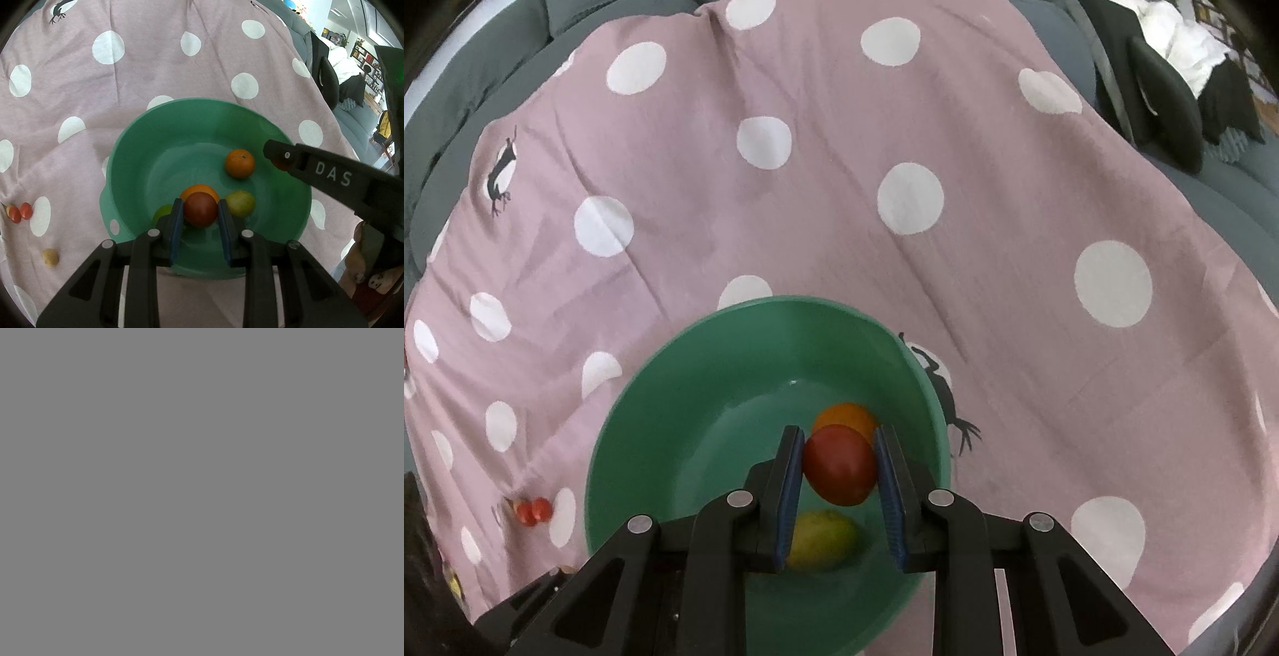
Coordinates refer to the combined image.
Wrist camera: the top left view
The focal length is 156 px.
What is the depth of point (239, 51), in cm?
29.4
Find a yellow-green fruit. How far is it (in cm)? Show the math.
Position in the image: (241, 203)
Edge pixels: (236, 190), (247, 216)
Apparent size = √((247 − 236)² + (216 − 190)²) = 28 px
True size ≈ 3.1 cm
Depth = focal length × true size ÷ apparent size = 156 × 3.1 ÷ 28 = 17.3 cm
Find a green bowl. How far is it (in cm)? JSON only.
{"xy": [131, 161], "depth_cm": 15.3}
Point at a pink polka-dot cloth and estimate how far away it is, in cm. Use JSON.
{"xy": [126, 83], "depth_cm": 25.4}
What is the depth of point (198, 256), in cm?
13.5
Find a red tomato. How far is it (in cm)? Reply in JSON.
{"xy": [200, 212], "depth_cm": 11.4}
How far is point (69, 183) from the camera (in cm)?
17.1
